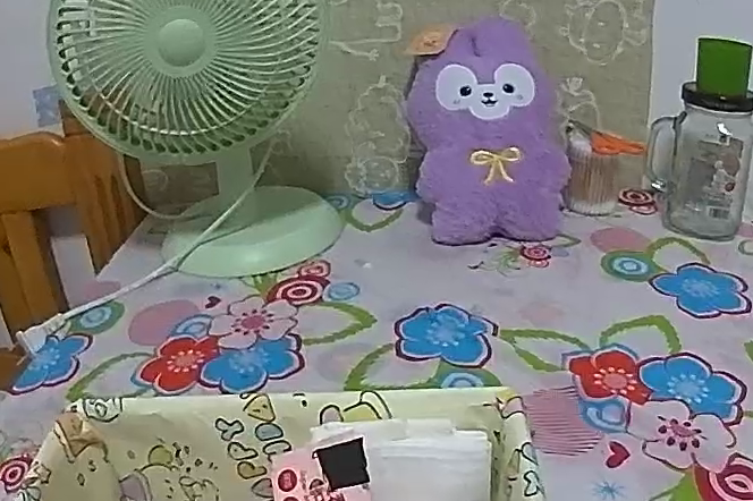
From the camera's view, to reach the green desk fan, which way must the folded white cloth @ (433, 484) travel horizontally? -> left
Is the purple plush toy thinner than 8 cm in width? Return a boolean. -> false
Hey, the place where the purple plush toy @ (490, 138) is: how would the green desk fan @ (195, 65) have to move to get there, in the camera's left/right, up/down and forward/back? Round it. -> 21 cm right, then 2 cm down, then 16 cm forward
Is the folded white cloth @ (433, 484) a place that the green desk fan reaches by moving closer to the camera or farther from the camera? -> closer
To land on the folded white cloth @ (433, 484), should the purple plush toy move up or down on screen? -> down
